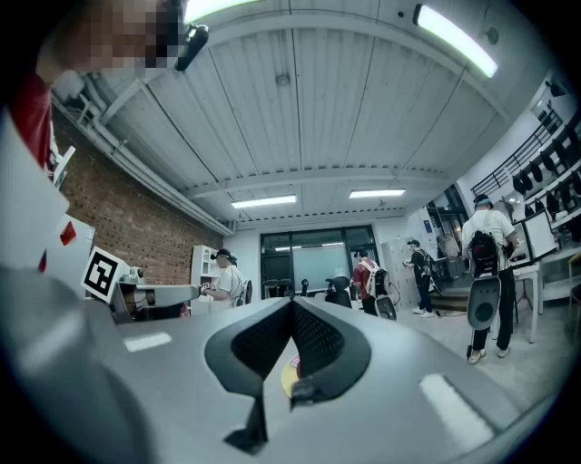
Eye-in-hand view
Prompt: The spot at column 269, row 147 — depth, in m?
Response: 1.71

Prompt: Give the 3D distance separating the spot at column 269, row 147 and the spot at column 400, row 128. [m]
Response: 1.87

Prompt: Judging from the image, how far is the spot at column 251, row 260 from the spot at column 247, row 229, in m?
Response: 0.97

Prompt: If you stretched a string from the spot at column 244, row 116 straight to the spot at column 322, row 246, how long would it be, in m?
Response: 3.61

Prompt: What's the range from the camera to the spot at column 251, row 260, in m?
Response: 3.79

